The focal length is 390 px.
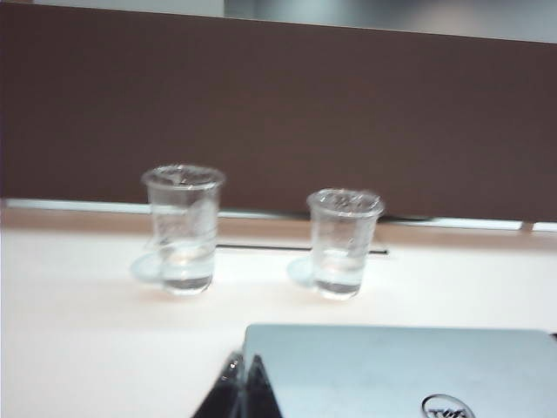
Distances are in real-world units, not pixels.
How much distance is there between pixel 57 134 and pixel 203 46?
29.9 centimetres

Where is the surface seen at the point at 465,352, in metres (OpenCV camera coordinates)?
(0.177, 0.140, 0.392)

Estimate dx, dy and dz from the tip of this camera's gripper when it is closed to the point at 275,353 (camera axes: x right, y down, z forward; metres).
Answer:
(-0.001, 0.097, 0.280)

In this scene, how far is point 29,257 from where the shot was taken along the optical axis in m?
0.569

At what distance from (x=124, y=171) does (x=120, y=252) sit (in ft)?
0.604

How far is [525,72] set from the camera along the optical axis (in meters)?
0.674

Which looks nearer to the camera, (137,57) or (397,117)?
(137,57)

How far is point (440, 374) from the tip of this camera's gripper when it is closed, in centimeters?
32.3

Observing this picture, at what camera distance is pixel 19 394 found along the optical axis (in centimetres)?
33.4

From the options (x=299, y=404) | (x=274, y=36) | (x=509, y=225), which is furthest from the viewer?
(x=509, y=225)

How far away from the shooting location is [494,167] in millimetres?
733

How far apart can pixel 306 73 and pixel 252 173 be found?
0.651 feet

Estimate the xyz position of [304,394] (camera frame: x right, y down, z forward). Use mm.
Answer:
(15, 153, 328)

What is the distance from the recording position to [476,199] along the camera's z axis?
0.756 metres

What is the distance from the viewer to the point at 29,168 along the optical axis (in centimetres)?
71.4

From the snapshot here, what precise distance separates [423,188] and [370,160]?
118 millimetres

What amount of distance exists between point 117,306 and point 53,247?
8.42 inches

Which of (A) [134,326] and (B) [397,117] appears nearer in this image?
(A) [134,326]

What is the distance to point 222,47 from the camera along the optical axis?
2.110 ft

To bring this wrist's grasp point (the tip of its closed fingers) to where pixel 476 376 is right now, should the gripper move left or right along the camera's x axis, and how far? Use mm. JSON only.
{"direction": "right", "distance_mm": 182}

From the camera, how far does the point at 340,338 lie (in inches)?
15.83

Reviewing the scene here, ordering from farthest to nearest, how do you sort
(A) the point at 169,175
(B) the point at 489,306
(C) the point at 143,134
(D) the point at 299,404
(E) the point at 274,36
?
(C) the point at 143,134
(E) the point at 274,36
(B) the point at 489,306
(A) the point at 169,175
(D) the point at 299,404

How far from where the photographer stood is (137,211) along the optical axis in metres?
0.758

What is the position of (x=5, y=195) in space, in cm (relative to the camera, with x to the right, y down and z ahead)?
(-51.7, -2.7, 73.1)

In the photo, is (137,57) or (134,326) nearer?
(134,326)

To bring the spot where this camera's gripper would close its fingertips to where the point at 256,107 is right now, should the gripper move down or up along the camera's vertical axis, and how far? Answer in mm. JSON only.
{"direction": "up", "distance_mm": 215}

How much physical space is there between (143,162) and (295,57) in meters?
0.325
